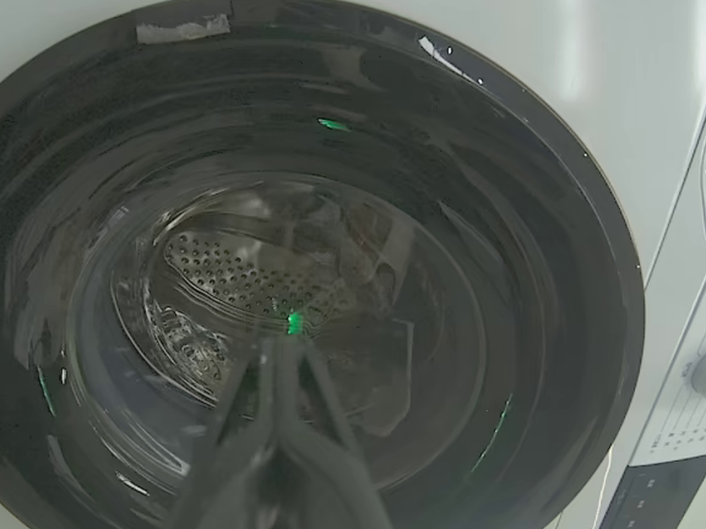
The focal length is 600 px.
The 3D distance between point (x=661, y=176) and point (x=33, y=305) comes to 427mm.
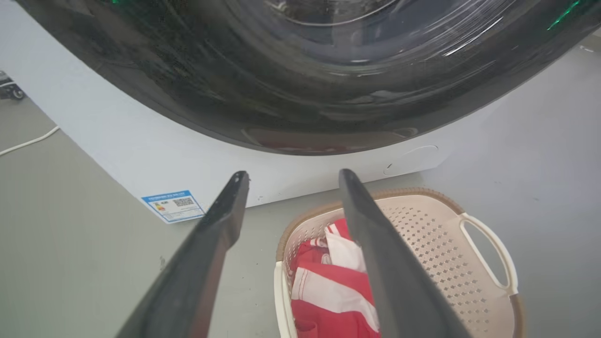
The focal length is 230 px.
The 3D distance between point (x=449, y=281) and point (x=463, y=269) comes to 39mm.
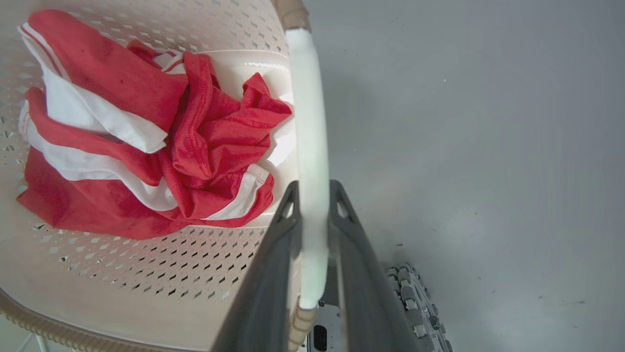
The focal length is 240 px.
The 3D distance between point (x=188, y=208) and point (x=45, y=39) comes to 159mm.
